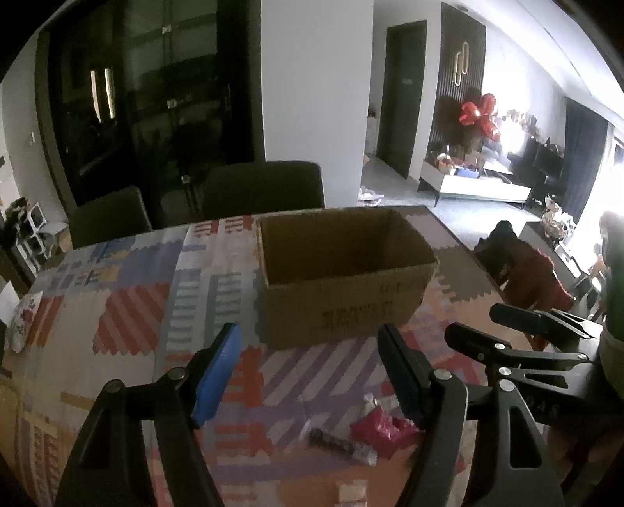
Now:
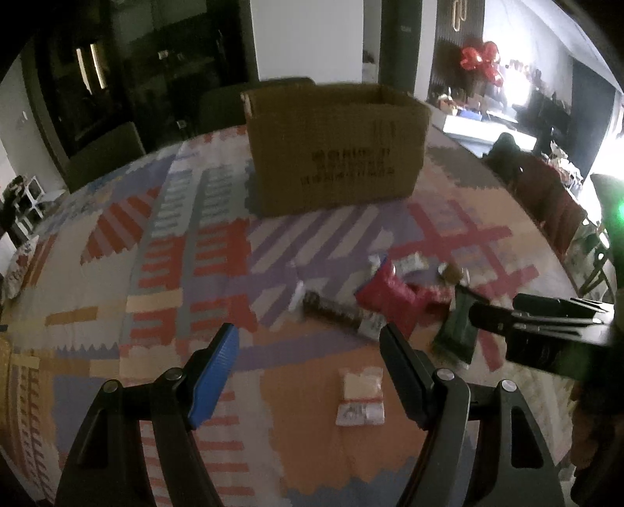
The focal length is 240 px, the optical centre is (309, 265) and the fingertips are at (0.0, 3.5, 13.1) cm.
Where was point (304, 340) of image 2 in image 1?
[310, 461]
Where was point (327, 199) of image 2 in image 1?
[331, 336]
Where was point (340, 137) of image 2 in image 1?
[349, 299]
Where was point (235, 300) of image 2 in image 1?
[253, 427]
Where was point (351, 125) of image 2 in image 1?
[360, 291]
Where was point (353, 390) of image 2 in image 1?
[345, 495]
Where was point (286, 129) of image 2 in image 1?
[301, 299]
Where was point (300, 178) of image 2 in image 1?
[309, 327]
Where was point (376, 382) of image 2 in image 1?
[363, 490]
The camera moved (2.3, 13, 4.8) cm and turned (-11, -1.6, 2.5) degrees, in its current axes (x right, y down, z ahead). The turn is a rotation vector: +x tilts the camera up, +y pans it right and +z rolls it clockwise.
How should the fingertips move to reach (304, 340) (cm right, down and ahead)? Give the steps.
In image 1: (310, 461)
Lens distortion: too large to triangulate
Depth by eye: about 23.1 cm
Right of the camera: about -0.4 cm
Down from the camera: about 7.5 cm
From the fingertips = (right, down, depth) - fingertips = (-0.4, 7.5, 23.1) - (0.0, 3.5, 13.1) = (-0.4, 4.0, 10.0) cm
Would closing now pinch that exact spot? no
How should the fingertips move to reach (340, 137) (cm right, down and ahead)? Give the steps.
In image 1: (349, 299)
Lens distortion: too large to triangulate
Depth by eye: about 24.8 cm
Right of the camera: about 3.6 cm
Down from the camera: about -14.7 cm
From the fingertips = (right, down, depth) - fingertips = (3.6, -14.7, 24.8) - (0.0, 3.5, 13.1) = (3.6, -18.2, 11.7) cm
Would closing now pinch that exact spot? no
